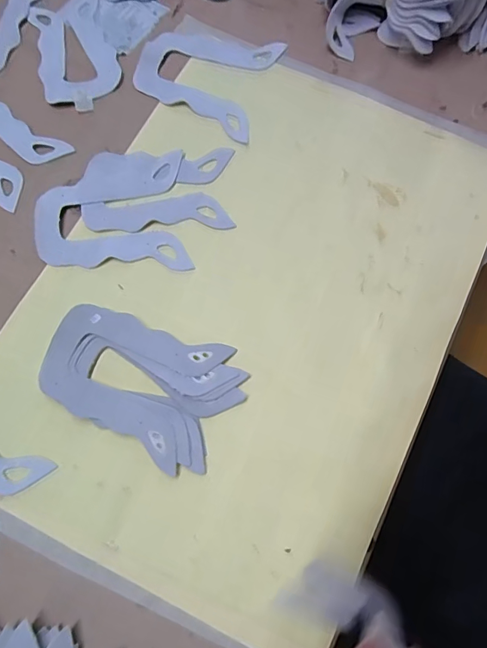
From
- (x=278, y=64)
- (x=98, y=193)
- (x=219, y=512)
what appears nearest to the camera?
(x=219, y=512)

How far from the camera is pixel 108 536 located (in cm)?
29.1

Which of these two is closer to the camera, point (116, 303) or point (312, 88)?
point (116, 303)

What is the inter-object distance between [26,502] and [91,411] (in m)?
0.08

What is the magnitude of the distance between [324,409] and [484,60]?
1.227 ft

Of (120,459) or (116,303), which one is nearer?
(120,459)

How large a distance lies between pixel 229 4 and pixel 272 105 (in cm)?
12.7

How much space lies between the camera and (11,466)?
30.7cm

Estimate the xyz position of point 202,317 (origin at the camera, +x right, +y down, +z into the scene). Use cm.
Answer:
(-3.2, -0.4, 33.6)

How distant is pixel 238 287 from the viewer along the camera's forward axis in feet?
1.14

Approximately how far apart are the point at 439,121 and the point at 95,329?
353 mm

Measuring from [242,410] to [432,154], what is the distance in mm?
281

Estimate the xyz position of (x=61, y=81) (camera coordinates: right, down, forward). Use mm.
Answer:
(-163, -216, 406)

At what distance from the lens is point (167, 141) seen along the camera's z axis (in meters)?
0.39

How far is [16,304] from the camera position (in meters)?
0.34

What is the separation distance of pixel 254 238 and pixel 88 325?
0.15 m

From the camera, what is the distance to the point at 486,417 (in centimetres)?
48.3

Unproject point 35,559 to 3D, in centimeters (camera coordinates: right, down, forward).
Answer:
(-14.2, 16.2, 28.7)

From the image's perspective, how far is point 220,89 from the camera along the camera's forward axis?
408mm

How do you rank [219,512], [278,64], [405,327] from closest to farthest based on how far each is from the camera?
[219,512] → [405,327] → [278,64]

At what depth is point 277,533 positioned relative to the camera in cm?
29.0

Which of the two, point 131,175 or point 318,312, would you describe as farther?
point 131,175

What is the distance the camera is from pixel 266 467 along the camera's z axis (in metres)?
0.31
